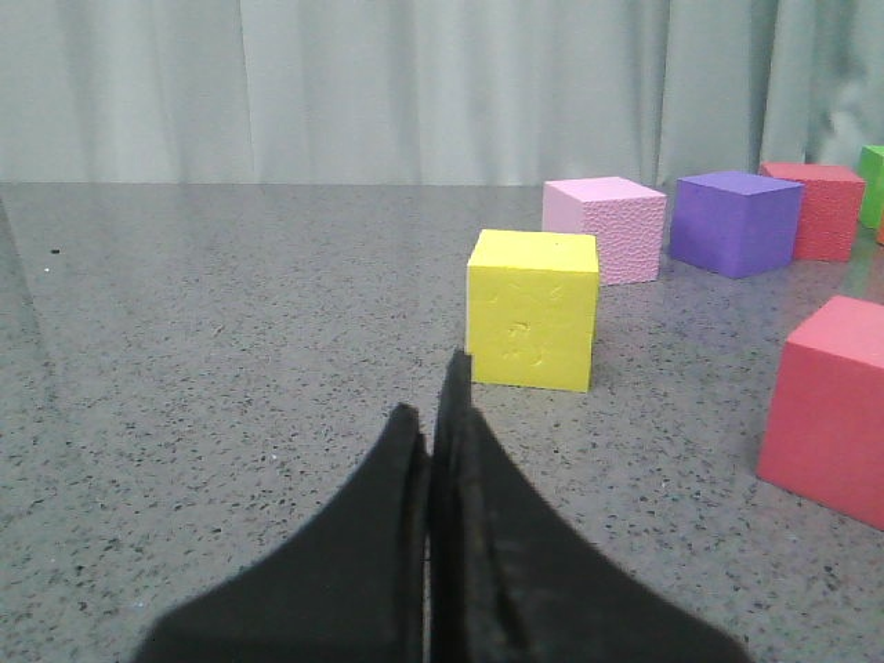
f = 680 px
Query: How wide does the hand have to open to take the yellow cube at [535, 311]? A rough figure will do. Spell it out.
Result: Six centimetres
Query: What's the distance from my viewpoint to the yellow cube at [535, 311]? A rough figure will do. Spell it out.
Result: Thirty-two centimetres
